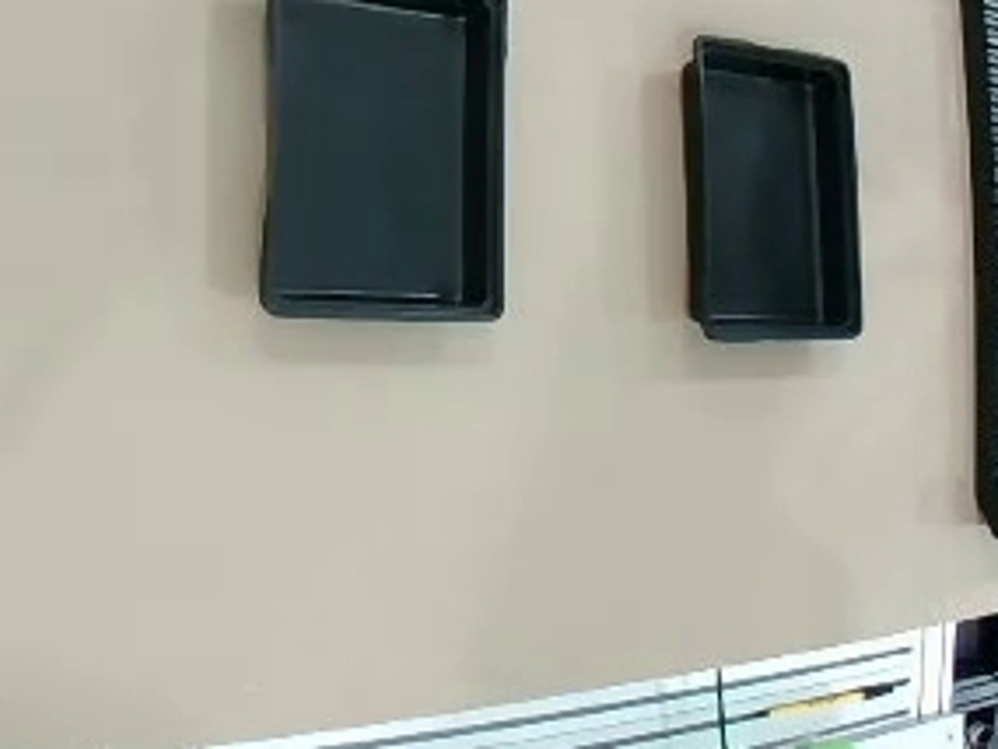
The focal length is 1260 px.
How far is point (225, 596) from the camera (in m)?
0.644
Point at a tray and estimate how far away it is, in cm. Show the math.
Position in the image: (386, 61)
Endpoints: (272, 134), (504, 137)
Span in the image = √((504 - 272)² + (137 - 134)²) = 232 px
Physical span ≈ 12.9 cm
Depth = focal length · physical span / span in the image = 1260 · 12.9 / 232 = 70.1 cm
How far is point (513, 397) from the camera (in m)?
0.723
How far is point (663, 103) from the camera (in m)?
0.771
